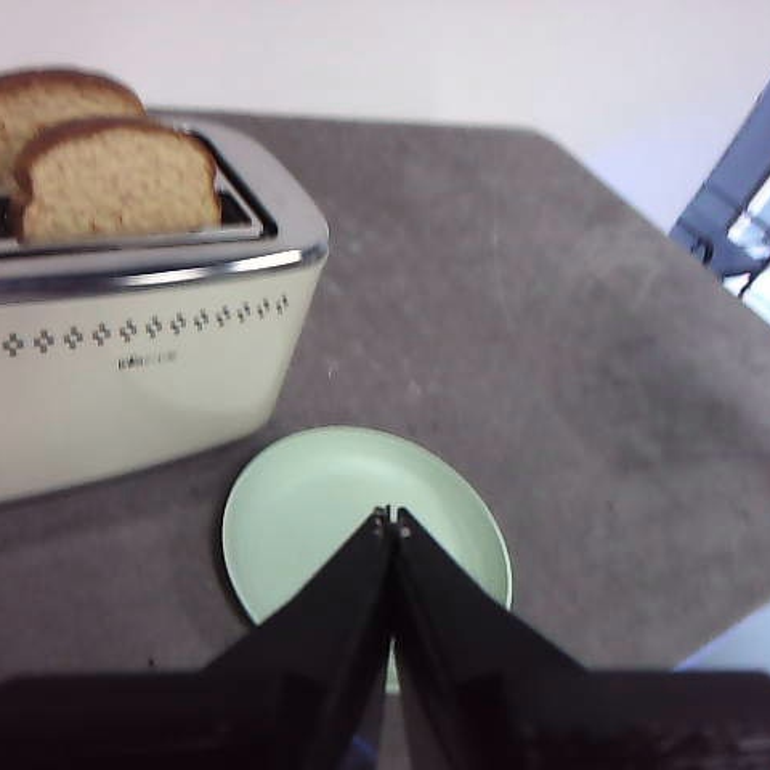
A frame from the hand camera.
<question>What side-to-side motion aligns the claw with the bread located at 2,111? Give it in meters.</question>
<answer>left by 0.197</answer>
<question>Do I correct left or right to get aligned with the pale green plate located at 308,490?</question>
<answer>left</answer>
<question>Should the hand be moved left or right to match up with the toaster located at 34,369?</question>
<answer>left</answer>
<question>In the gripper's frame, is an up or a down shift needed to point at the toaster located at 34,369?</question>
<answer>down</answer>
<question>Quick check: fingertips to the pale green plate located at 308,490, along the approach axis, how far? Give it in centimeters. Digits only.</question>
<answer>34.9</answer>
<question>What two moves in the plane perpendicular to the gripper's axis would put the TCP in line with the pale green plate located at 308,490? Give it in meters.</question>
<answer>left by 0.059, down by 0.182</answer>
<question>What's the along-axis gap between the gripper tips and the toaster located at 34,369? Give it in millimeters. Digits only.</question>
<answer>227</answer>
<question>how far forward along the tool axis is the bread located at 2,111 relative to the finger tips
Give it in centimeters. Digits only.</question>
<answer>28.2</answer>
